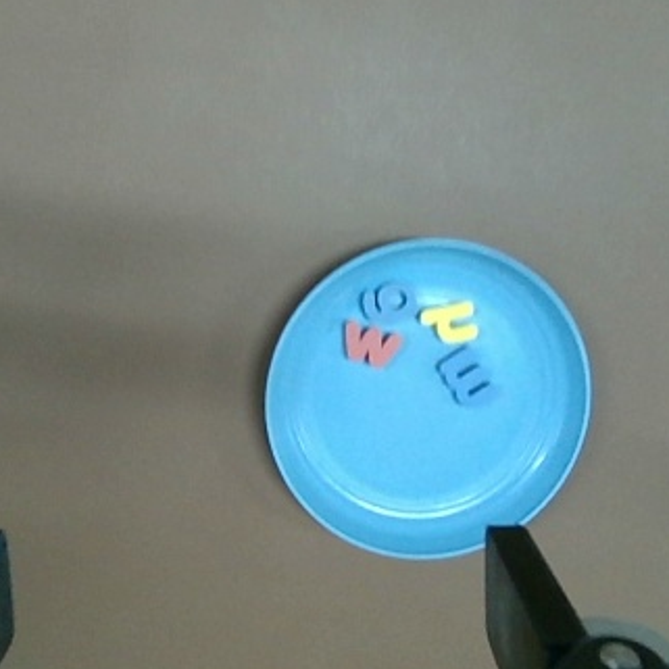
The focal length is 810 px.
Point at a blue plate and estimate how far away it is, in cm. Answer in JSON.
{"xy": [430, 378], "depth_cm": 49.7}
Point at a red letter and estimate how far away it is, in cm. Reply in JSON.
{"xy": [369, 347], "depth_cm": 49.0}
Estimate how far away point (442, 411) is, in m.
0.50
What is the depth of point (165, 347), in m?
0.49
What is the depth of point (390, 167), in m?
0.49
